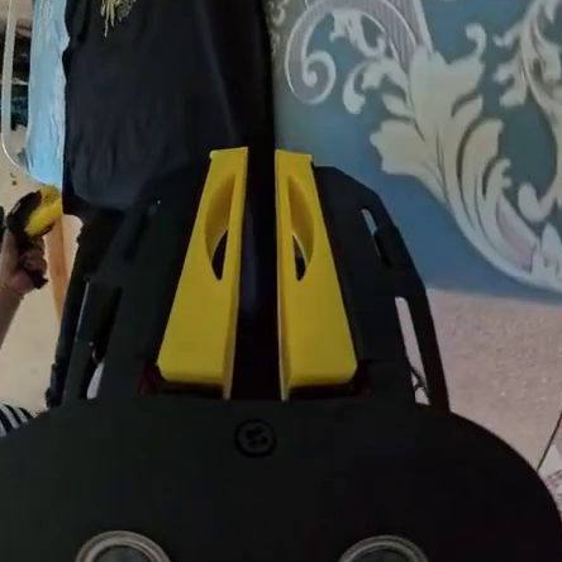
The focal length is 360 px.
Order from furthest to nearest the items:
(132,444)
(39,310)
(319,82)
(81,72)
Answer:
(39,310), (81,72), (319,82), (132,444)

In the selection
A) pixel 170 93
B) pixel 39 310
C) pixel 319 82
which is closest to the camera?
pixel 319 82

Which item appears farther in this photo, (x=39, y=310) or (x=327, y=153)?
(x=39, y=310)

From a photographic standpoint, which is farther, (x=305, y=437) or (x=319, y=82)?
(x=319, y=82)

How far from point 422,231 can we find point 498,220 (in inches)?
1.95

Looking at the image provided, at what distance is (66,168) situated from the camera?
2.297 ft

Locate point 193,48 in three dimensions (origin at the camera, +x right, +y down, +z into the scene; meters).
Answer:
(-0.097, -0.247, 0.320)

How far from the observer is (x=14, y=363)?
11.993 ft

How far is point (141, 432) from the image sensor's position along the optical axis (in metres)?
0.054

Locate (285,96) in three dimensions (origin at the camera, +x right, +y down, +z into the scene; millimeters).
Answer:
(5, -147, 260)

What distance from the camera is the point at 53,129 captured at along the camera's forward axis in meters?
0.827

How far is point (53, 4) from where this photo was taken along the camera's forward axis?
0.768 metres

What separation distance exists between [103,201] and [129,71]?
8.93 inches

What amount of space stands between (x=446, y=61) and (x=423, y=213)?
0.308ft

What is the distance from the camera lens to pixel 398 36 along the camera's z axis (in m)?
0.182

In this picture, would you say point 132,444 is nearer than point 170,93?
Yes

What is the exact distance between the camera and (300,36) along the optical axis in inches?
9.17

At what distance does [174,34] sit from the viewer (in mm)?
339

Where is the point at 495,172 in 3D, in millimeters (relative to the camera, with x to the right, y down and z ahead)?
(120, -52, 172)

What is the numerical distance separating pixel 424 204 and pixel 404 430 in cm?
17.9

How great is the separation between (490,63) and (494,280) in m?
0.127

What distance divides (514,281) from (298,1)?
261mm

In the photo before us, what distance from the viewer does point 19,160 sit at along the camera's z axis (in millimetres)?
1160
